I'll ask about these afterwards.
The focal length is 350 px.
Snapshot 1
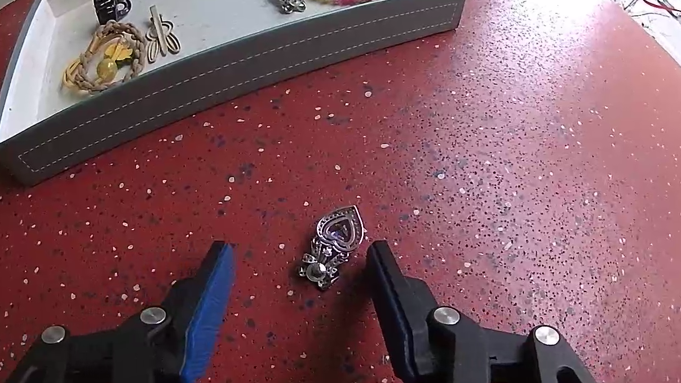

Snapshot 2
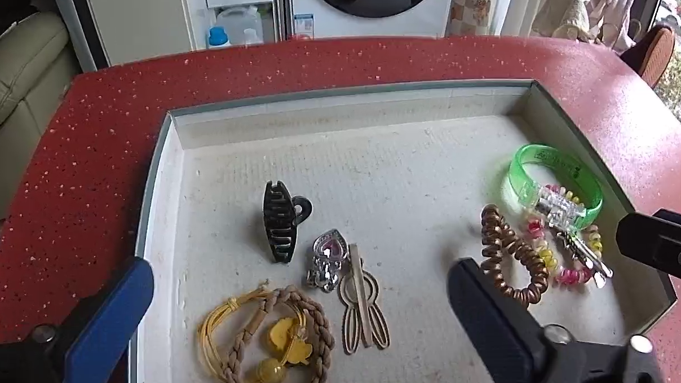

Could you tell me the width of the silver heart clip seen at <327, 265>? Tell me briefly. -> The silver heart clip seen at <327, 265>: about 18 millimetres.
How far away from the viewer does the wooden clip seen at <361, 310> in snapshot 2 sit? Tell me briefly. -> Approximately 158 millimetres.
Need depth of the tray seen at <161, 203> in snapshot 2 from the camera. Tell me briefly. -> Close to 187 millimetres.
